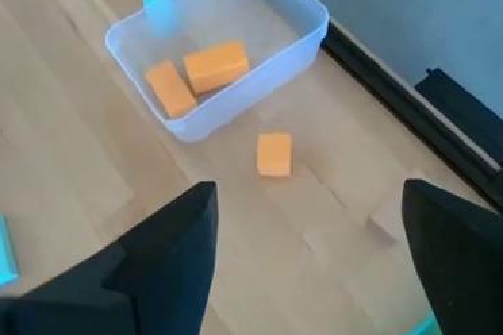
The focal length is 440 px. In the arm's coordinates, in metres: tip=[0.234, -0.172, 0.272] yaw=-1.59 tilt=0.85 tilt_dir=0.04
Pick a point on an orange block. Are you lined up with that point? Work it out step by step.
Orange block: at (217, 66)
Going straight down, the gripper lands at: (307, 315)
Error right in the picture ≈ -0.084 m
Error up in the picture ≈ 0.227 m
Picture right, in the arm's axes = (cos(yaw), sin(yaw)) = (cos(-1.59), sin(-1.59)) = (-0.019, -1.000)
Picture up, in the arm's axes = (-sin(yaw), cos(yaw)) = (1.000, -0.019)
Move = error right · picture right + error up · picture up = -0.084 · (-0.019, -1.000) + 0.227 · (1.000, -0.019) = (0.229, 0.080) m
Target = tip + move = (0.234, -0.172) + (0.229, 0.080) = (0.463, -0.092) m
Distance to move = √(0.229² + 0.080²) = 0.243 m
Lined up (within 0.02 m)? 0.243 ≥ 0.02, so no
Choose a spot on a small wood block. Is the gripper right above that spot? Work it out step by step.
Small wood block: at (275, 142)
Going straight down, the gripper lands at: (307, 315)
Error right in the picture ≈ -0.026 m
Error up in the picture ≈ 0.143 m
Picture right, in the arm's axes = (cos(yaw), sin(yaw)) = (cos(-1.59), sin(-1.59)) = (-0.019, -1.000)
Picture up, in the arm's axes = (-sin(yaw), cos(yaw)) = (1.000, -0.019)
Move = error right · picture right + error up · picture up = -0.026 · (-0.019, -1.000) + 0.143 · (1.000, -0.019) = (0.143, 0.023) m
Target = tip + move = (0.234, -0.172) + (0.143, 0.023) = (0.377, -0.149) m
Distance to move = √(0.143² + 0.023²) = 0.145 m
Lined up (within 0.02 m)? 0.145 ≥ 0.02, so no
